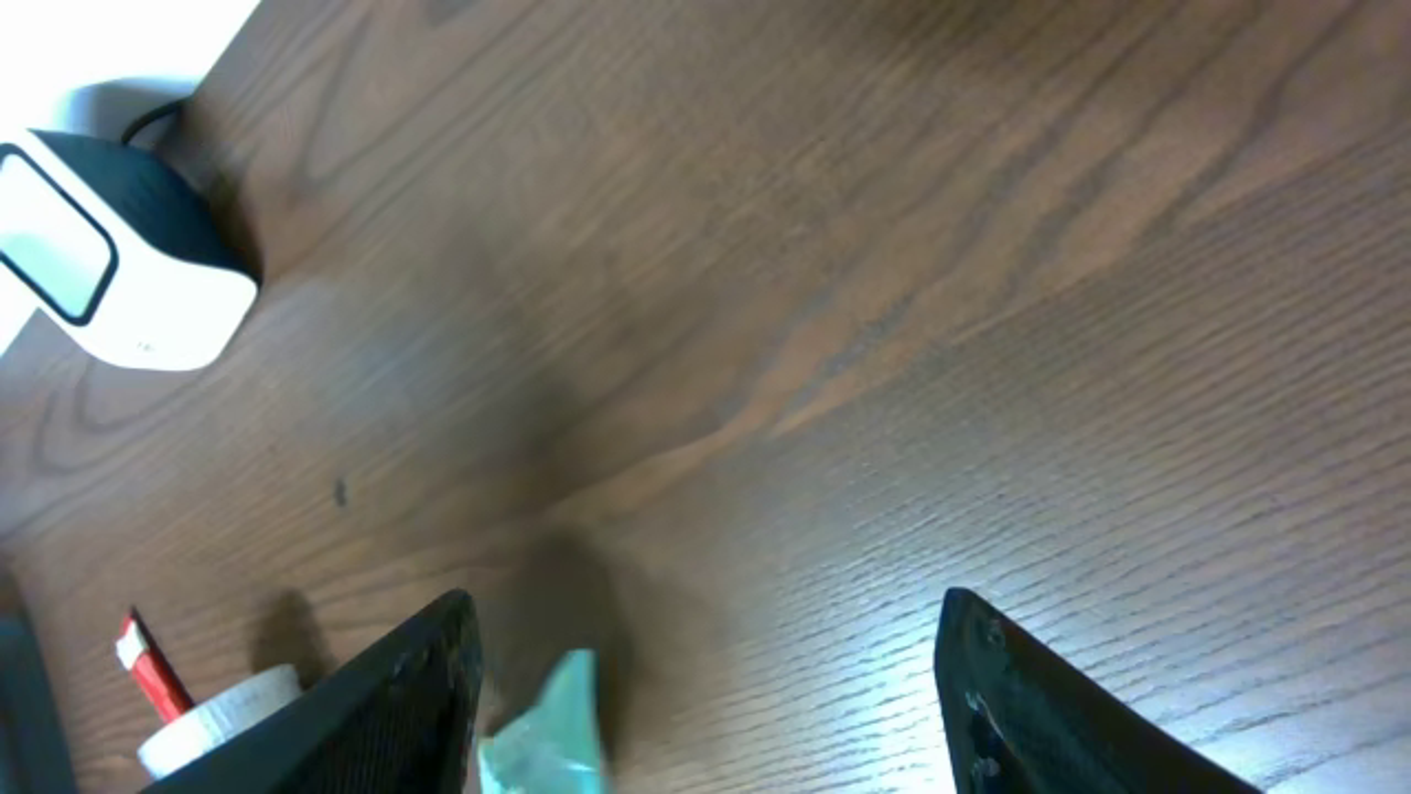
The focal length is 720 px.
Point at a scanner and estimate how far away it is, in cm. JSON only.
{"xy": [122, 254], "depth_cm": 36.7}
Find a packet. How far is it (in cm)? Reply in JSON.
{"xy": [552, 739], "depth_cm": 32.6}
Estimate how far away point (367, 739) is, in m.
0.073
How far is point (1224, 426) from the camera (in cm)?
21.4
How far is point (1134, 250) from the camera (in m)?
0.221
